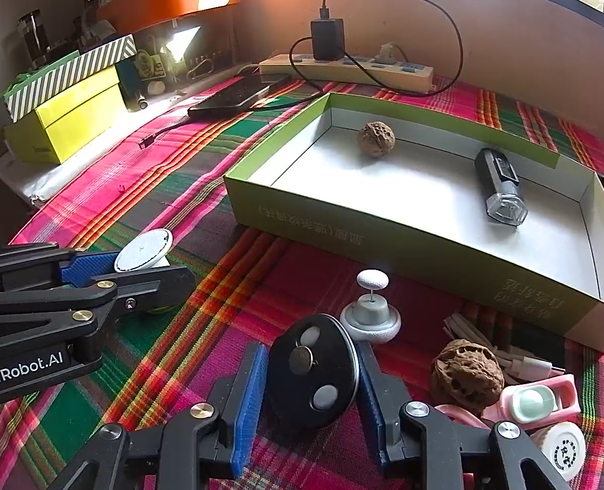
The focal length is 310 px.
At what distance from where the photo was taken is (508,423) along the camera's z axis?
0.061m

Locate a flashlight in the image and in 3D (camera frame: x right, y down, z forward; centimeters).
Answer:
[499, 185], at (12.7, -4.1, 16.9)

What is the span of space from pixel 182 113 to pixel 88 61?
18.2 cm

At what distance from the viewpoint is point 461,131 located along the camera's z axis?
0.695 feet

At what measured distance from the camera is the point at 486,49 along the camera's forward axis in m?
0.347

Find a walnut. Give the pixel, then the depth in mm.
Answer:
(376, 138), 213 mm

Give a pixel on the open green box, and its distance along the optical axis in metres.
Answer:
(429, 243), 0.127 metres

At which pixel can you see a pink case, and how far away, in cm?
(537, 399), 7.9 cm

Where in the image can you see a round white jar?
(562, 449)

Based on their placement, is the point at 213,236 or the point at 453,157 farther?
the point at 453,157

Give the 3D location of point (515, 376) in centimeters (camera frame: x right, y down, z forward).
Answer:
(9.0, 5.3, 9.9)

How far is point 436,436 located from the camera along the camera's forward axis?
0.061 metres

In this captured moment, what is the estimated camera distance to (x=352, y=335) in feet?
0.386

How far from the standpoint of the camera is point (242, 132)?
0.938 feet

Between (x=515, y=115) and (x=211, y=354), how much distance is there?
44.2 cm

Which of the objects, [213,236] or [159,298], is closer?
[159,298]

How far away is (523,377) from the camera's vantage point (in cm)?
9.6

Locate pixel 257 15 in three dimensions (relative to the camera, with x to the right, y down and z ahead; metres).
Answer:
(-0.087, -0.453, 0.481)

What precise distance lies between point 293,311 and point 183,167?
180 mm

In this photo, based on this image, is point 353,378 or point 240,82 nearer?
point 353,378

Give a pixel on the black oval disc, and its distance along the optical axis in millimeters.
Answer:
(314,372), 103 millimeters

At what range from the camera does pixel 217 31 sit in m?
0.467
